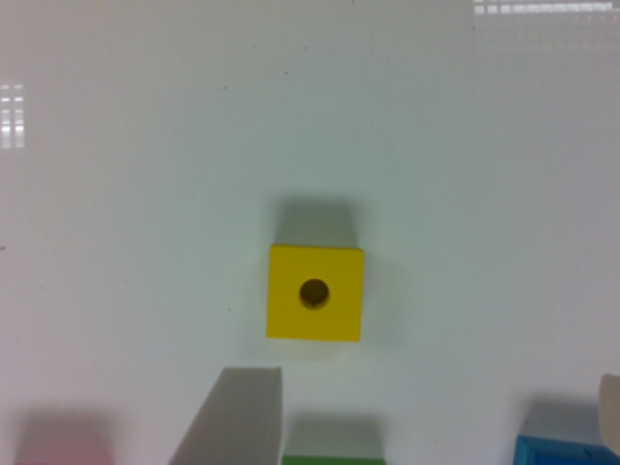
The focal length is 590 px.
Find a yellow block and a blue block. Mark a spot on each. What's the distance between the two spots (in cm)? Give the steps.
Yellow block: pixel (314, 281), depth ≈ 32.6 cm
Blue block: pixel (533, 450), depth ≈ 32.2 cm
Gap across the image ≈ 14.8 cm
Depth gap = 32.6 - 32.2 = 0.4 cm
Total distance = √(gap across the image² + depth gap²) = √(14.8² + 0.4²) = 14.8 cm
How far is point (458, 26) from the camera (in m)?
0.341
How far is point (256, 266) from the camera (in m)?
0.344
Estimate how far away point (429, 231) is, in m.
0.343
